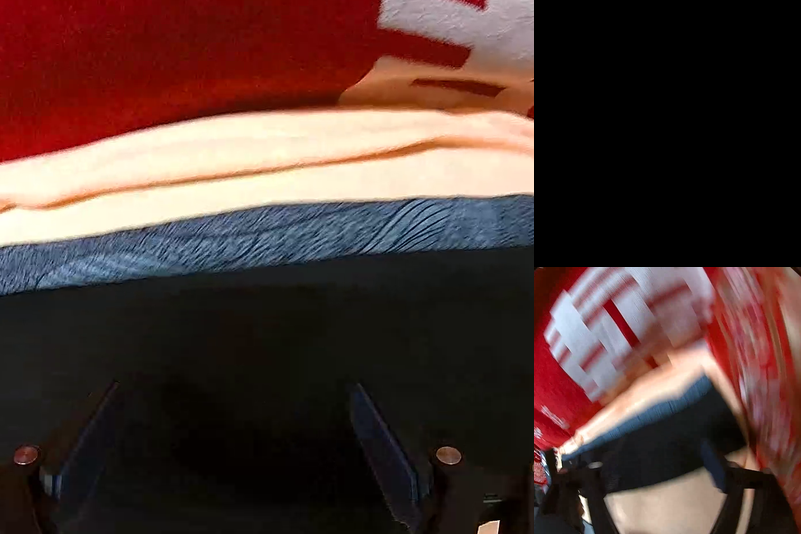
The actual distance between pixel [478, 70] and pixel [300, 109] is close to 10.4 cm.
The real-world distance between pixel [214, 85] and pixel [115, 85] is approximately 4.7 cm.
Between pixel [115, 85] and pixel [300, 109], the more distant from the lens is pixel [300, 109].
